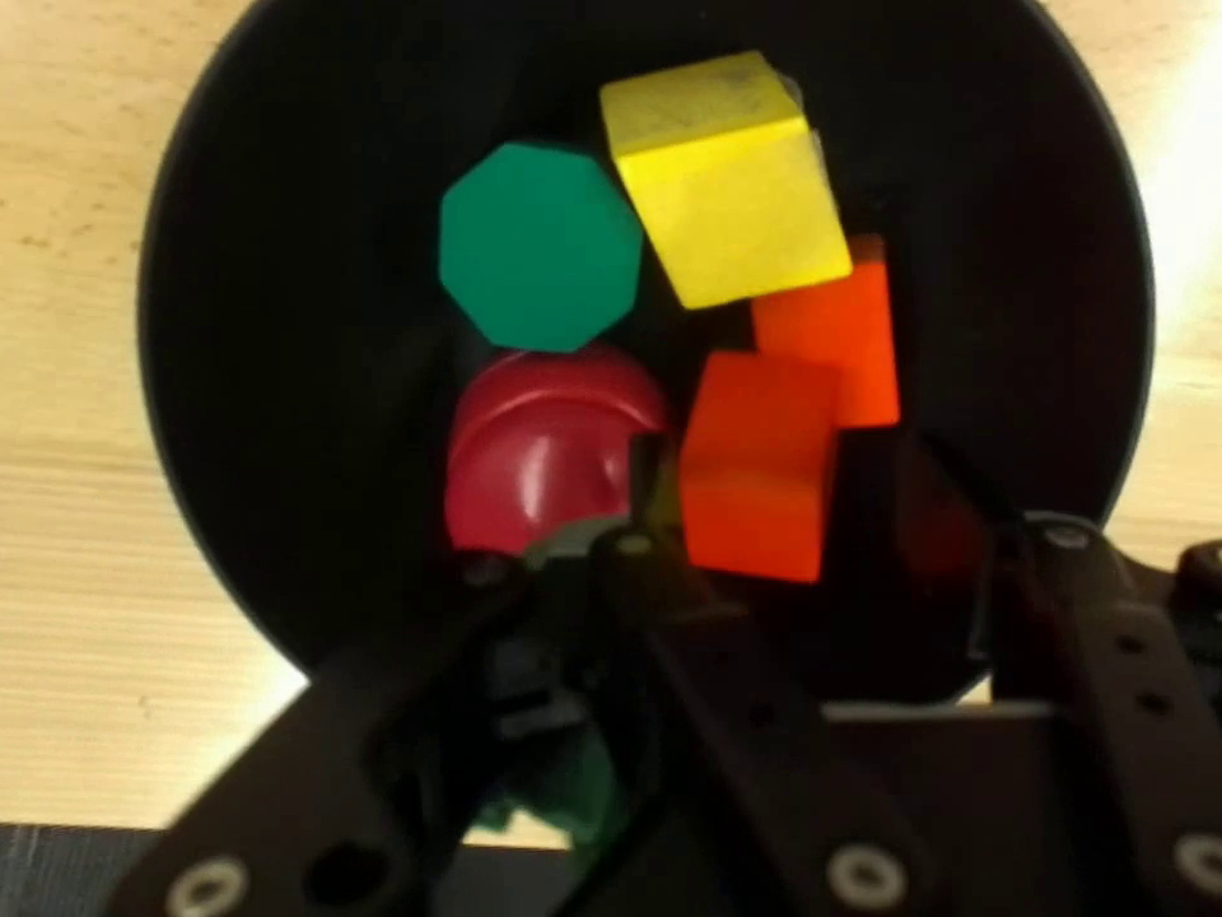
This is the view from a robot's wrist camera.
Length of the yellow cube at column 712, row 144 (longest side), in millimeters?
47 mm end to end.
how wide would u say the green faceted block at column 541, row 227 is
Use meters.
Roughly 0.037 m.
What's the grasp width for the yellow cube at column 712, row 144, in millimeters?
Something like 33 mm.
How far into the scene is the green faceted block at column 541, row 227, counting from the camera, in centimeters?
It's 17.2 cm away.
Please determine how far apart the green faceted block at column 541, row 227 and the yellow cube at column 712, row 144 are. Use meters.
Close to 0.035 m.
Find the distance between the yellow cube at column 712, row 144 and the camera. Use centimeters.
The camera is 16.0 cm from the yellow cube at column 712, row 144.
